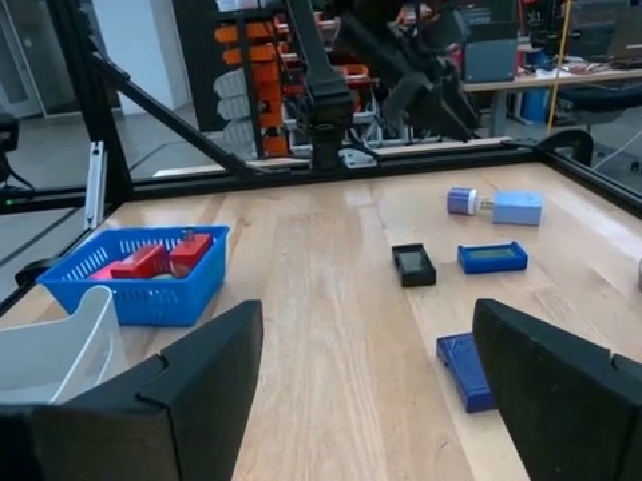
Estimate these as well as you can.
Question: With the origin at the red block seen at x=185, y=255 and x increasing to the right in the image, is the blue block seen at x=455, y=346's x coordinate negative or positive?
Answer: positive

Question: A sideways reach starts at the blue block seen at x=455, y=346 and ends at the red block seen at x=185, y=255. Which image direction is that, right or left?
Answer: left

